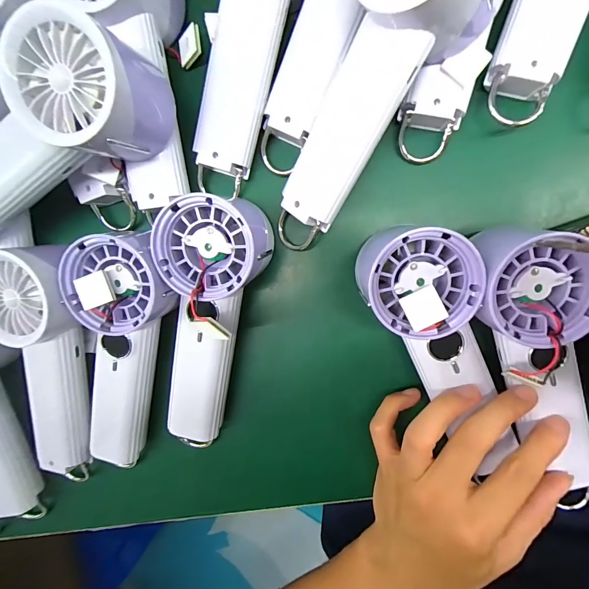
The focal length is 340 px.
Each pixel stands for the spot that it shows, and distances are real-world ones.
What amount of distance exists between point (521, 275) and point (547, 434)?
3.95 inches

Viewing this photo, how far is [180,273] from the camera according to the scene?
0.21 meters

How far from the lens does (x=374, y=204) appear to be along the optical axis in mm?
263

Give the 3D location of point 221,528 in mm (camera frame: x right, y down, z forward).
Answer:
(-227, 726, 1045)

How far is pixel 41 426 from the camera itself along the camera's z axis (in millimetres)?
257

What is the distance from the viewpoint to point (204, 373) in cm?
22.9

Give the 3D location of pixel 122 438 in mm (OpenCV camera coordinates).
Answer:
(-130, 110, 255)

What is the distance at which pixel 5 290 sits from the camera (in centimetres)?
21.0

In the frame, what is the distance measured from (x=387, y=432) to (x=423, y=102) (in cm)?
21.8

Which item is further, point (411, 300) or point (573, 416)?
point (573, 416)

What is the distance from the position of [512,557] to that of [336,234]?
0.24m

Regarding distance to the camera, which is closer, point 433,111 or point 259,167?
point 433,111

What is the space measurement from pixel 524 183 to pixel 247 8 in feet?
0.75

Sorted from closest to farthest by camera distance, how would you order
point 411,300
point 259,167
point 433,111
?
point 411,300 → point 433,111 → point 259,167

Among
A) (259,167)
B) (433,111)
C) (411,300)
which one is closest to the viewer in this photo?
(411,300)

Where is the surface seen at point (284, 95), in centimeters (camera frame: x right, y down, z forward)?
(-0.7, -13.0, 22.0)

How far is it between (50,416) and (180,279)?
0.16 m

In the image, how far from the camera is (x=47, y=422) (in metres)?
0.26

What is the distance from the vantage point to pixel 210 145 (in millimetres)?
226

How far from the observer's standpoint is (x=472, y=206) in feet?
0.85

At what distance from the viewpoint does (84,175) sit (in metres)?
0.23

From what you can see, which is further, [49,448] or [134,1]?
[49,448]

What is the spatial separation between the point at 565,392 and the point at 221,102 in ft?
0.95
